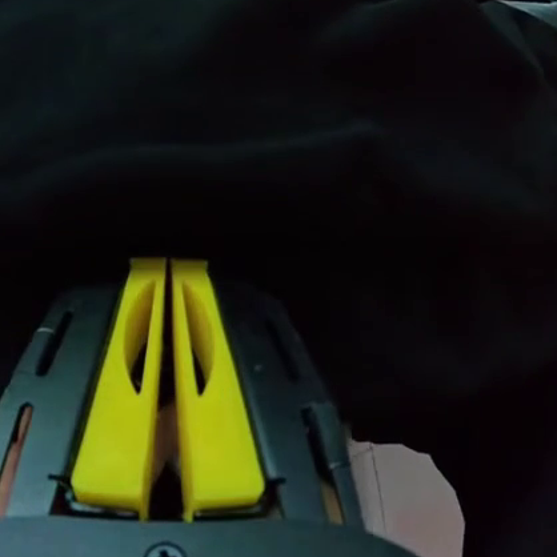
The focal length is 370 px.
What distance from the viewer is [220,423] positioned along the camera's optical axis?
74 millimetres

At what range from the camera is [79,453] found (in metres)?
0.059

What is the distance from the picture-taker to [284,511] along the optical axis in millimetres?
62

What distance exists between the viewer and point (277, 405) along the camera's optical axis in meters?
0.080

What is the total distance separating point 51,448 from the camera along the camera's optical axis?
57 mm

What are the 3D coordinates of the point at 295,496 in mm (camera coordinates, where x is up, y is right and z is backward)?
(-40, 5, -65)

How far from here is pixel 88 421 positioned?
6.5 centimetres

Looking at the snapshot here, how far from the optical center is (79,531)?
43mm

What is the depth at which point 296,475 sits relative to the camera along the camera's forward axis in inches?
2.68

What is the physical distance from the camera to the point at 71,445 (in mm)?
60
